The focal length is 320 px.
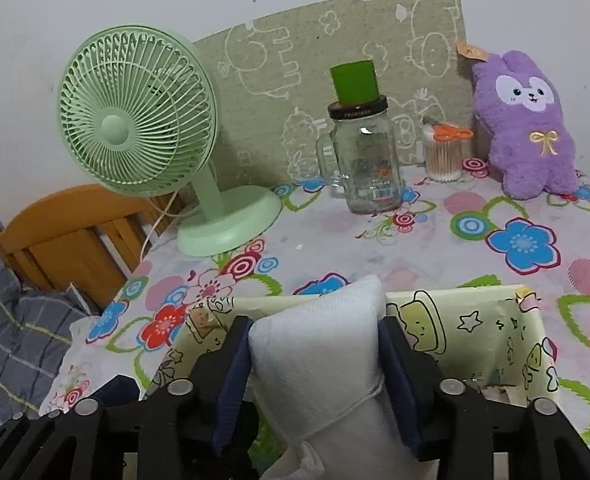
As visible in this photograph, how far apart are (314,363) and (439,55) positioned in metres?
0.47

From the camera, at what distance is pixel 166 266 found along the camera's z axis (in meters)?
0.45

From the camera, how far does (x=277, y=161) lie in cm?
54.1

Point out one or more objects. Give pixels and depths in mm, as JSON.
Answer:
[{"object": "purple plush bunny", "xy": [528, 130], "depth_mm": 306}, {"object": "white rolled towel", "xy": [339, 388], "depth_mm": 93}]

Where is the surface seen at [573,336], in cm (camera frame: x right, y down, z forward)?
(21.8, 7.7, 17.7)

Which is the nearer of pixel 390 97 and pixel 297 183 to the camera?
pixel 390 97

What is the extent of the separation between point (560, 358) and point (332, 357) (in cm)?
20.7

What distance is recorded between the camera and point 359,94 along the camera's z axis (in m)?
0.33

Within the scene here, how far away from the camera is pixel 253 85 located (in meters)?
0.47

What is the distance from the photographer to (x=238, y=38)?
0.43m

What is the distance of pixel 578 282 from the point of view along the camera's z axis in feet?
0.70

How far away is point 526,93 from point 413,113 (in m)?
0.18

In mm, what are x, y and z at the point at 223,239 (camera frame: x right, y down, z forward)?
(-97, -1, 433)

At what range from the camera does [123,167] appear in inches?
12.91

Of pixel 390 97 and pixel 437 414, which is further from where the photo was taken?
pixel 390 97

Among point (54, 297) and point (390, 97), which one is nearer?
point (390, 97)

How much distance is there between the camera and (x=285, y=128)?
0.51 meters

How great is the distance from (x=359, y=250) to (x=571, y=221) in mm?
262
